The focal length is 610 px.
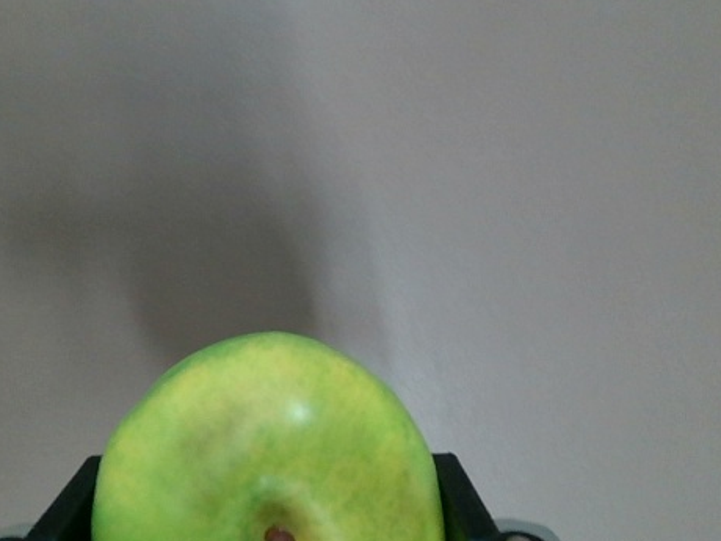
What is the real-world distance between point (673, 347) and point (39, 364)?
271mm

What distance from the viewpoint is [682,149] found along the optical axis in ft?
0.919

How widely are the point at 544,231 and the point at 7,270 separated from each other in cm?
22.8

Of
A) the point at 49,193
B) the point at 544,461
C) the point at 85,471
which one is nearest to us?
the point at 85,471

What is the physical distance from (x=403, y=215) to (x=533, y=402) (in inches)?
3.85

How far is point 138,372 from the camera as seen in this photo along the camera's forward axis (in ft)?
0.805

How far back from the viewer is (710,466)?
0.278 m

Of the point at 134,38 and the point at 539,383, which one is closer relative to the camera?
the point at 134,38

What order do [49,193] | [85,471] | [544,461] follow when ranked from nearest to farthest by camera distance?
[85,471], [49,193], [544,461]

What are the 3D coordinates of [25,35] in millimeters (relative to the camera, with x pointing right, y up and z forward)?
(-141, 99, 241)

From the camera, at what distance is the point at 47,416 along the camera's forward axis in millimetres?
240

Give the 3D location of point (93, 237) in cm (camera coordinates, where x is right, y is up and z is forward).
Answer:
(-11.1, 1.4, 24.4)

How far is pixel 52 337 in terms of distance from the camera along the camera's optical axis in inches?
9.48

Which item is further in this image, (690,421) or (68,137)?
(690,421)

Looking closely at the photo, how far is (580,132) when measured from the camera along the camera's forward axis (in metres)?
0.274

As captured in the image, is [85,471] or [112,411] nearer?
[85,471]

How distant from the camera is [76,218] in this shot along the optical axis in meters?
0.243

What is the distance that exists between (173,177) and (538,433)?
0.190 m

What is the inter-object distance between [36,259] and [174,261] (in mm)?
57

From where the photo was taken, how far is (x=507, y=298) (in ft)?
0.878

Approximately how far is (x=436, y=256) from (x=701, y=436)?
0.464 feet

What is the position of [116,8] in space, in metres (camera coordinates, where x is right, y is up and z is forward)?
(-0.104, 0.112, 0.247)

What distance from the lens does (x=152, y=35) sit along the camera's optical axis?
249 mm
